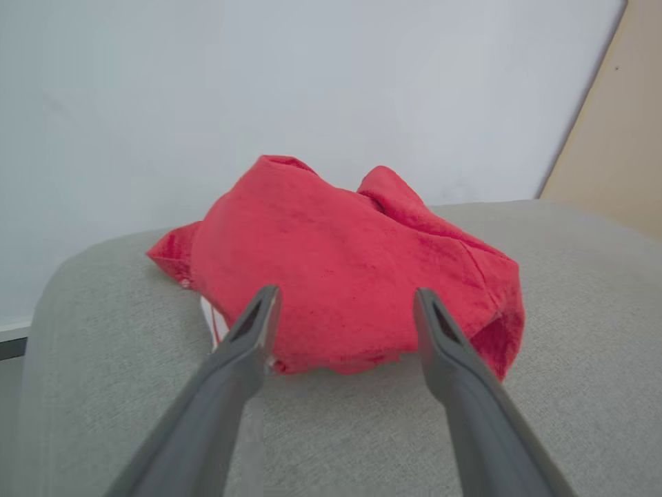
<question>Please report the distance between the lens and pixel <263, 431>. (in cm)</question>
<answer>18.8 cm.</answer>
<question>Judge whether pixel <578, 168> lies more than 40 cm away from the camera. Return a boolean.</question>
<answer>True</answer>
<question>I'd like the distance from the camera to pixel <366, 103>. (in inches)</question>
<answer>28.2 in.</answer>
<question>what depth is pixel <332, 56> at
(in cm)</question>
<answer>63.7 cm.</answer>
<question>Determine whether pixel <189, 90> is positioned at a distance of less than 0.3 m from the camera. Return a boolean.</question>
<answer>False</answer>
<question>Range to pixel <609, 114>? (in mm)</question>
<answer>898 mm.</answer>
